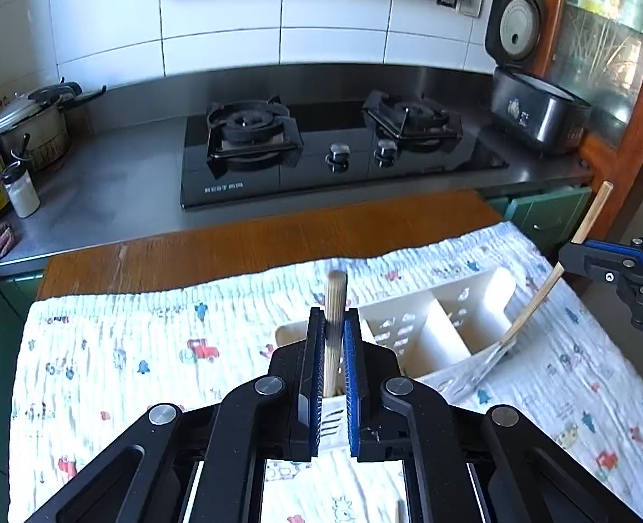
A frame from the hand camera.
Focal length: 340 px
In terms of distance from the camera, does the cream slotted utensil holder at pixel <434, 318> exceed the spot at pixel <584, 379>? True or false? False.
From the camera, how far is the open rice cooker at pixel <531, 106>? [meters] 0.748 m.
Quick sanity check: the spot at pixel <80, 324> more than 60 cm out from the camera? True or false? False.
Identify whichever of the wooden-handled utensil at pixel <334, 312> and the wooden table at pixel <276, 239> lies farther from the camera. The wooden table.
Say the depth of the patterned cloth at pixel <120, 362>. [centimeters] 33.3 cm.
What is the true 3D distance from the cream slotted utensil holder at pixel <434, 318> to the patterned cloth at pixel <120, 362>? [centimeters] 33.6 cm.
